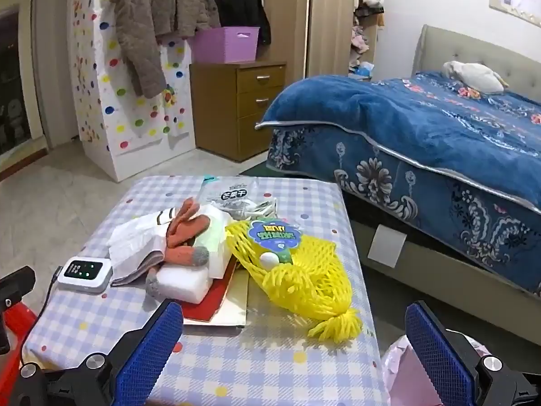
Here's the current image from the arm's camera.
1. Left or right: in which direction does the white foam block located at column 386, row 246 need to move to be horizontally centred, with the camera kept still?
Left.
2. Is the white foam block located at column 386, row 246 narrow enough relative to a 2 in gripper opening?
No.
